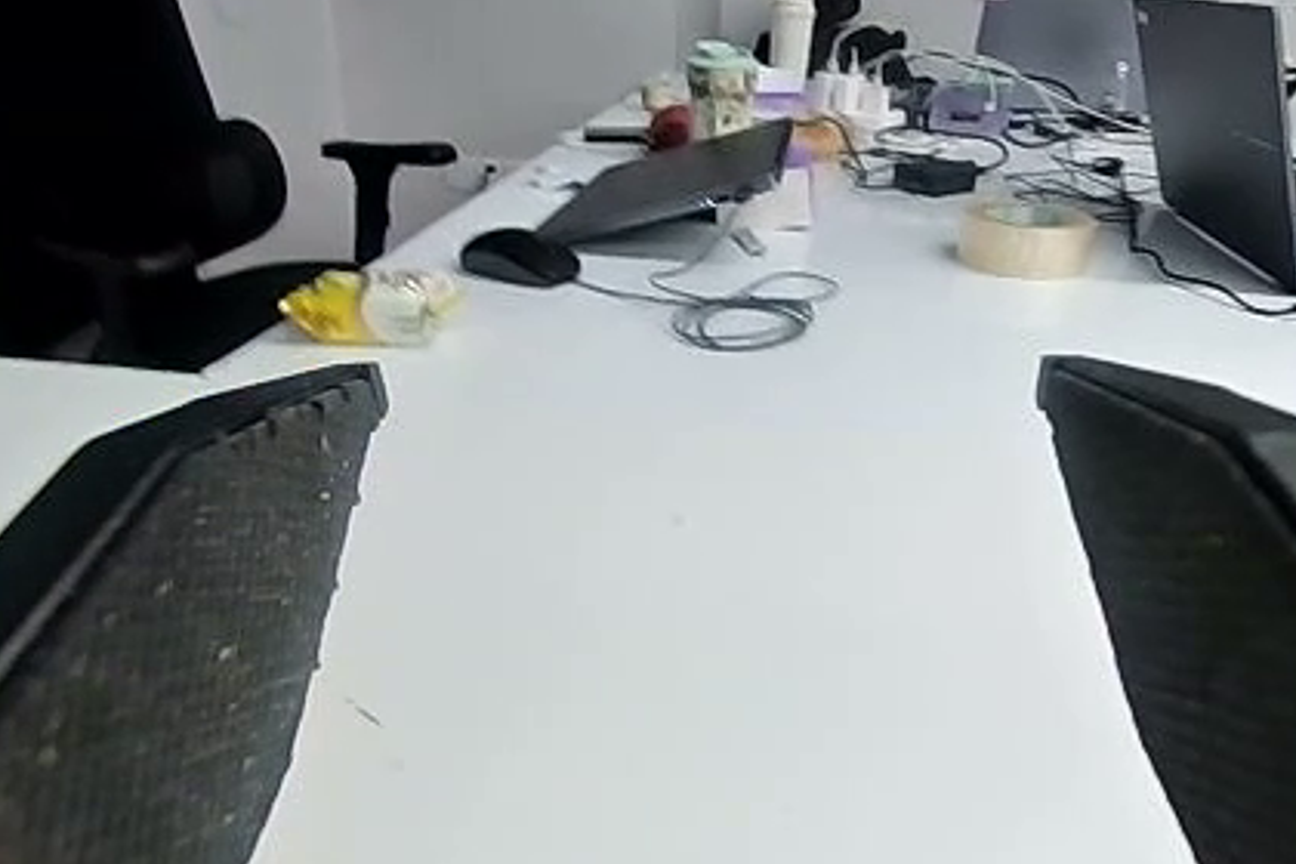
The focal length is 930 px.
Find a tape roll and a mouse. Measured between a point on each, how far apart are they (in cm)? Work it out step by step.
Tape roll: pixel (1016, 242), depth ≈ 77.7 cm
Mouse: pixel (510, 257), depth ≈ 73.4 cm
Offset across the image ≈ 41.3 cm
Depth offset = 77.7 - 73.4 = 4.3 cm
Distance = √(offset across the image² + depth offset²) = √(41.3² + 4.3²) = 41.5 cm
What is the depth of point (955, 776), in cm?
30.2
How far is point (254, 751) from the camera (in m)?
0.07
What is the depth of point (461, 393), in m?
0.55
